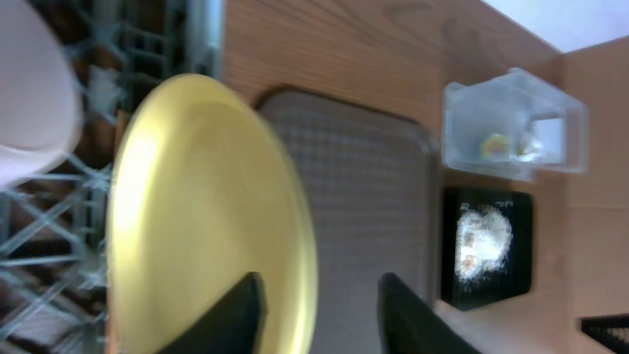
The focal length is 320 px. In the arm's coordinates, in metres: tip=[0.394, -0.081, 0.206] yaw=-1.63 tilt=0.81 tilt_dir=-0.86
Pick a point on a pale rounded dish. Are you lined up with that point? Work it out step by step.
Pale rounded dish: at (30, 98)
Going straight down, the gripper lands at: (189, 241)
Offset right in the picture ≈ -0.079 m
Offset up in the picture ≈ 0.074 m
Picture right, in the arm's axes = (cos(yaw), sin(yaw)) = (cos(-1.63), sin(-1.63)) = (-0.059, -0.998)
Picture up, in the arm's axes = (-sin(yaw), cos(yaw)) = (0.998, -0.059)
Move = offset right * picture right + offset up * picture up = -0.079 * (-0.059, -0.998) + 0.074 * (0.998, -0.059) = (0.079, 0.074) m
Goal = tip + move = (0.394, -0.081) + (0.079, 0.074) = (0.473, -0.007) m
Length of the move = sqrt(0.079^2 + 0.074^2) = 0.108 m
Lined up (within 0.02 m)? 0.108 >= 0.02, so no
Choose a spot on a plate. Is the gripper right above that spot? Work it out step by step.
Plate: at (196, 206)
Going straight down, the gripper lands at: (189, 241)
Offset right in the picture ≈ 0.003 m
Offset up in the picture ≈ 0.022 m
Picture right, in the arm's axes = (cos(yaw), sin(yaw)) = (cos(-1.63), sin(-1.63)) = (-0.059, -0.998)
Picture up, in the arm's axes = (-sin(yaw), cos(yaw)) = (0.998, -0.059)
Move = offset right * picture right + offset up * picture up = 0.003 * (-0.059, -0.998) + 0.022 * (0.998, -0.059) = (0.022, -0.004) m
Goal = tip + move = (0.394, -0.081) + (0.022, -0.004) = (0.416, -0.085) m
Length of the move = sqrt(0.022^2 + (-0.004)^2) = 0.022 m
Lined up (within 0.02 m)? 0.022 >= 0.02, so no
